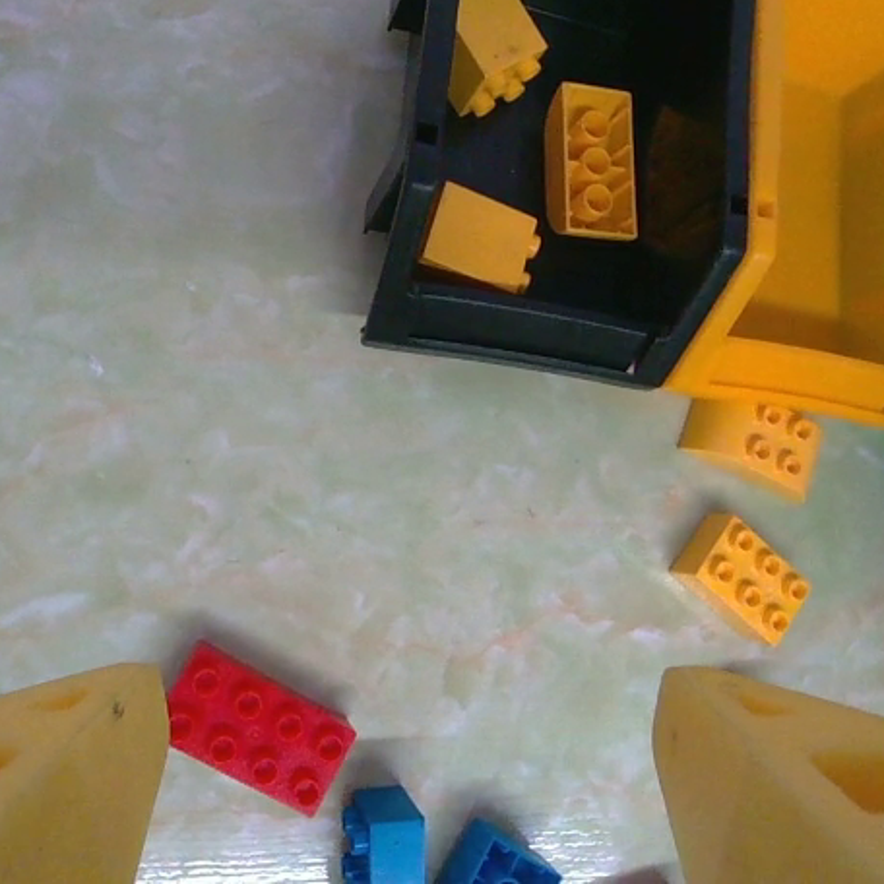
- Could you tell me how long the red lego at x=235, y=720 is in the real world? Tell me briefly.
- It comes to about 6 cm.
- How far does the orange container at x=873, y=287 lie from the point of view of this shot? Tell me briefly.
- Roughly 34 cm.
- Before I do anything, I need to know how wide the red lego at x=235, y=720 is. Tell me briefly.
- It's about 3 cm across.
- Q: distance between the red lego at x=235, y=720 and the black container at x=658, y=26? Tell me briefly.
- Estimated: 32 cm.
